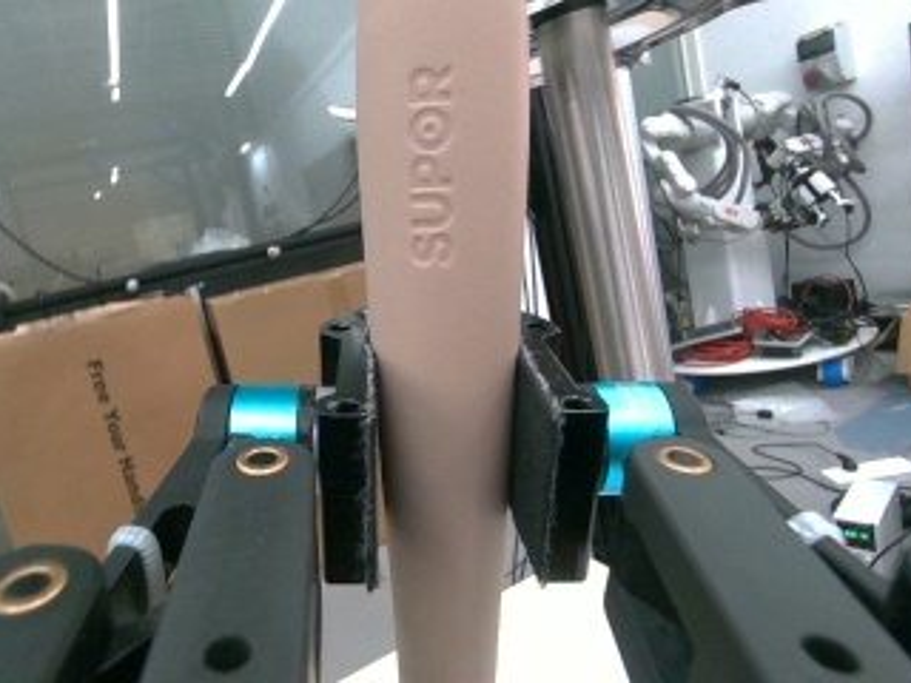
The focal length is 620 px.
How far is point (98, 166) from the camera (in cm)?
247.0
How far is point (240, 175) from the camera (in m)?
2.708
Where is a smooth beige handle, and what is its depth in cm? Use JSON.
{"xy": [442, 49], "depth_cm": 7.6}
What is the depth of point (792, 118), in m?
2.671
